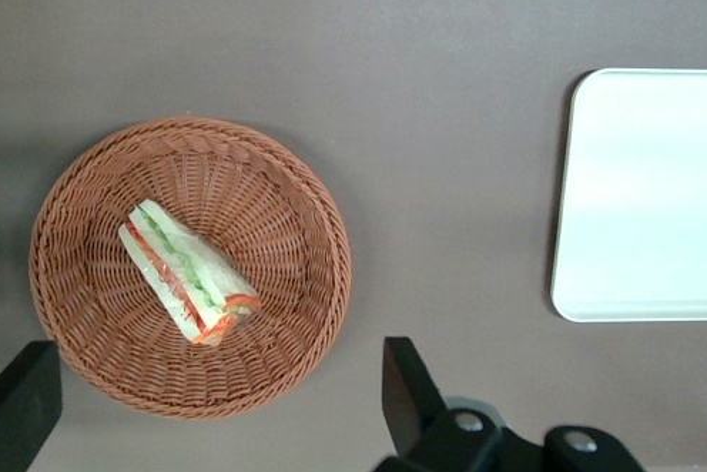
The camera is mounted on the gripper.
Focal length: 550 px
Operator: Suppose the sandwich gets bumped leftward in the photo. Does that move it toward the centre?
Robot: no
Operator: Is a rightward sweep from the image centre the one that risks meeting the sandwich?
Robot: no
